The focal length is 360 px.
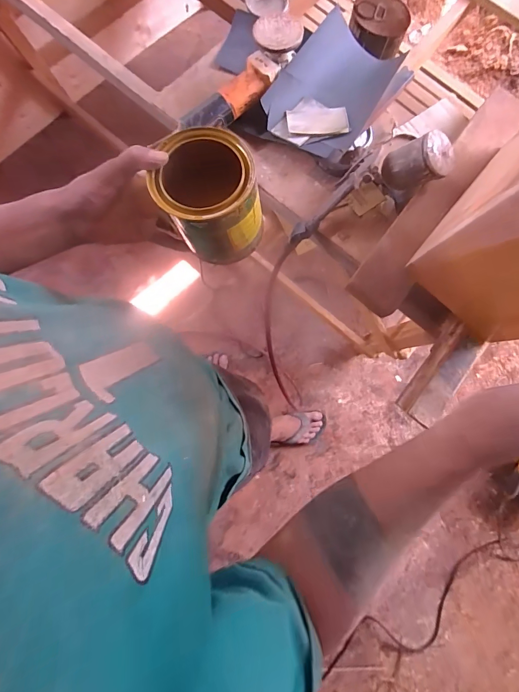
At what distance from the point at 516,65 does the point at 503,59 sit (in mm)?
73

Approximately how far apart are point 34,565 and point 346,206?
623mm

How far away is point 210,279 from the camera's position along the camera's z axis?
139.0 centimetres

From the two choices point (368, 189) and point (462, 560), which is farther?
point (462, 560)

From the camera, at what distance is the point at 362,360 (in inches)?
52.90

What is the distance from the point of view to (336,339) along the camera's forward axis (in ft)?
4.400

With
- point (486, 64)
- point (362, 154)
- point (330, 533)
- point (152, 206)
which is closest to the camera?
point (330, 533)

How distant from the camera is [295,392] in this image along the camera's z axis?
1352 millimetres

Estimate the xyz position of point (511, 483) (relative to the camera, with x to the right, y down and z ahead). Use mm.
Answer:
(862, 436, 1215)

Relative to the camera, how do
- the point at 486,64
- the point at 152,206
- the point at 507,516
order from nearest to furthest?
1. the point at 152,206
2. the point at 507,516
3. the point at 486,64

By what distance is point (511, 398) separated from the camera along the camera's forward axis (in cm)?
25.2

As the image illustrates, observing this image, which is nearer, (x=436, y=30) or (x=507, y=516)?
(x=436, y=30)

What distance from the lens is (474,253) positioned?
397 millimetres

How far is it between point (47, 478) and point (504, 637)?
1.559 meters

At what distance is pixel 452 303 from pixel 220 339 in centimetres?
96.6

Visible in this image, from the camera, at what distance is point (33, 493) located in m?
0.211

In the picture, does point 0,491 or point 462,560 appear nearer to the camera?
point 0,491

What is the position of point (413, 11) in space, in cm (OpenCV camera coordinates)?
(78.2, -170.9, 141.9)

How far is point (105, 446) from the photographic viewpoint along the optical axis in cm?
26.3

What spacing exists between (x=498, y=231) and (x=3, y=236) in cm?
50.7

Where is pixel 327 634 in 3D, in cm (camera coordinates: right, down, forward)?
(5.8, 21.0, 31.8)

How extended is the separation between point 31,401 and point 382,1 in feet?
3.975

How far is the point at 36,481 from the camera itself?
0.216 meters
